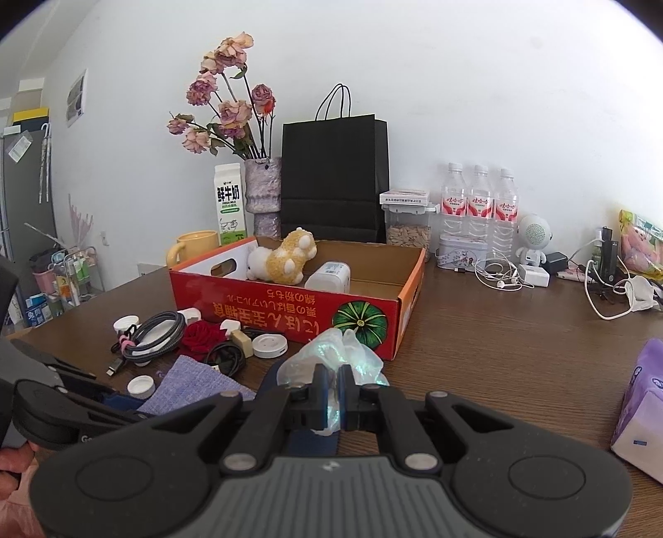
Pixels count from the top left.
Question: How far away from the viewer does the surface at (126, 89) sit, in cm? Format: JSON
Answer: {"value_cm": 100.0}

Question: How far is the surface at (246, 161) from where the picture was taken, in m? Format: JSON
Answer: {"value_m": 0.734}

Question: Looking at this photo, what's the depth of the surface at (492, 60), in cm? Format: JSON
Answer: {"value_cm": 49.7}

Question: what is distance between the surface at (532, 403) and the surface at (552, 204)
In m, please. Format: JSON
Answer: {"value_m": 0.574}

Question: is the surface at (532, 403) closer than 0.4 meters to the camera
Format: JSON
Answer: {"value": true}

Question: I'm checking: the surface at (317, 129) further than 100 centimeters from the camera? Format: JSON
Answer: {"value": false}

